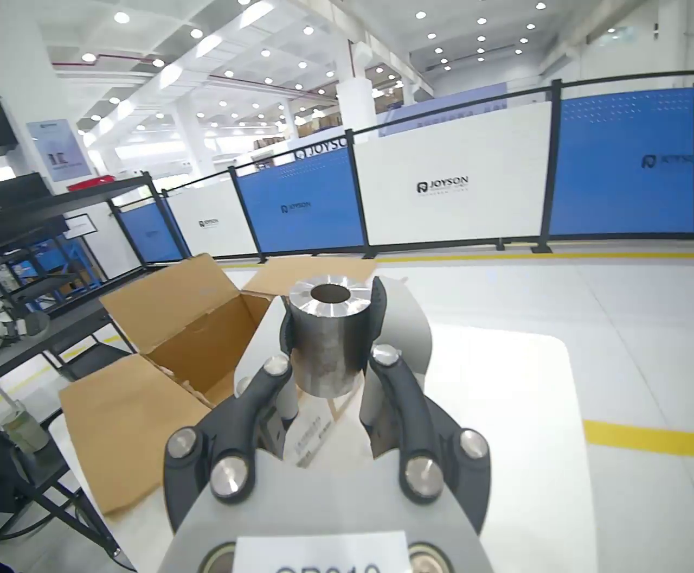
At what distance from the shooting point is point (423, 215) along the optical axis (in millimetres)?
2381

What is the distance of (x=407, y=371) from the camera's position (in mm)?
80

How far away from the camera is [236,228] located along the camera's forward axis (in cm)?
336.4

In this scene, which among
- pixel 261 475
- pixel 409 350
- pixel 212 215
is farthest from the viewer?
pixel 212 215

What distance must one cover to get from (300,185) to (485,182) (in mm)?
1755

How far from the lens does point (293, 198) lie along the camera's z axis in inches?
112.34

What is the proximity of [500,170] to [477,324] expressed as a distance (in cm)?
130.7

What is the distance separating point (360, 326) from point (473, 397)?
393 millimetres

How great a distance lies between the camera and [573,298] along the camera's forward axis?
1.49m

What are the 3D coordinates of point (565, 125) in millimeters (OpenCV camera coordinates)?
(1573, -1126, 1646)

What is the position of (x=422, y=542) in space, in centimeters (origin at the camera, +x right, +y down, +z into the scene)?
(1.7, 5.1, 5.0)

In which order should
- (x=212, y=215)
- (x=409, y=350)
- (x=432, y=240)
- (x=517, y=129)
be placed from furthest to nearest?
(x=212, y=215)
(x=432, y=240)
(x=517, y=129)
(x=409, y=350)

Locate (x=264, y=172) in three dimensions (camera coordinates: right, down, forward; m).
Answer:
(-0.814, -1.246, 2.827)

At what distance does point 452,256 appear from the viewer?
228.4cm

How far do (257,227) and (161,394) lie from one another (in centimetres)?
316.7

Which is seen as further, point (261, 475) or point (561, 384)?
point (561, 384)

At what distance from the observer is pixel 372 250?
2778 mm

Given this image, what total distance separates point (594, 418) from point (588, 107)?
1943mm

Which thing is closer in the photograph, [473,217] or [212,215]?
[473,217]

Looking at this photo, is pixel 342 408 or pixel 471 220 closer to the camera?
pixel 342 408

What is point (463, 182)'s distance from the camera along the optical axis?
2107 mm

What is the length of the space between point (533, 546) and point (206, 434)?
36.4cm

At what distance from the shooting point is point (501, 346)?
479mm
